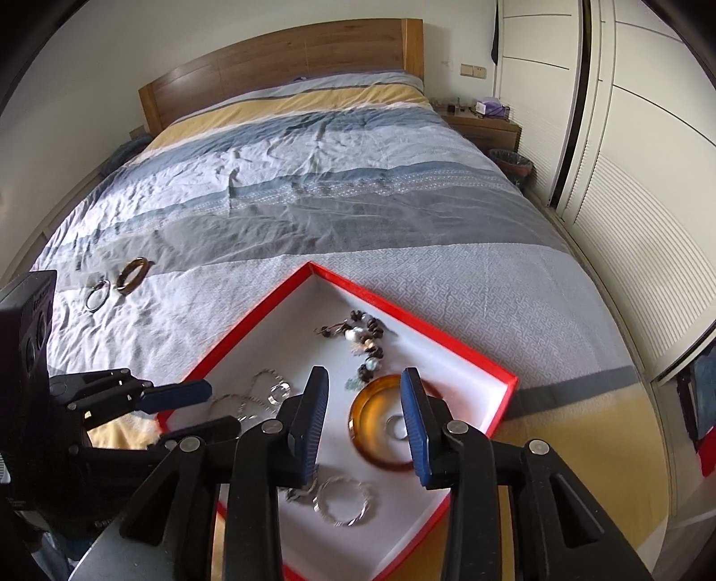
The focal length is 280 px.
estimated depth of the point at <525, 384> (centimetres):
19.6
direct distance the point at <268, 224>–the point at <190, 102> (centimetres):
170.3
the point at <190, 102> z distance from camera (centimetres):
112.7
